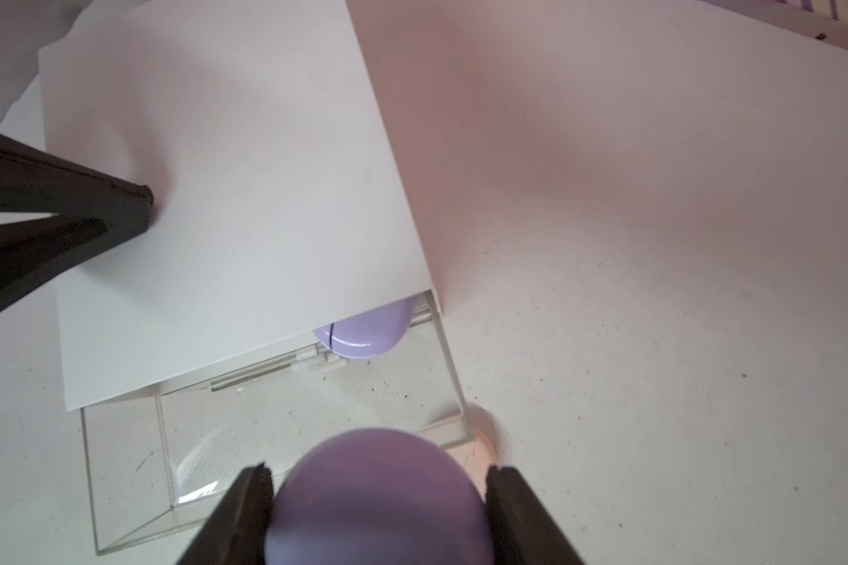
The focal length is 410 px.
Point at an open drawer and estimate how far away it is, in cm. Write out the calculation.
Pixel: (266, 419)
Endpoints: (88, 482), (452, 367)
Apparent span = sqrt((452 - 88)**2 + (482 - 367)**2) = 382 px
Real span ~ 28.6 cm
Depth = focal length * real span / apparent span = 410 * 28.6 / 382 = 30.7 cm
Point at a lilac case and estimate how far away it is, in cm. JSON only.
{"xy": [377, 533], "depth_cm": 7.9}
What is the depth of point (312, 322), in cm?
16.0
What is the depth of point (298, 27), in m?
0.186
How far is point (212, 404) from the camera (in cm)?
30.3
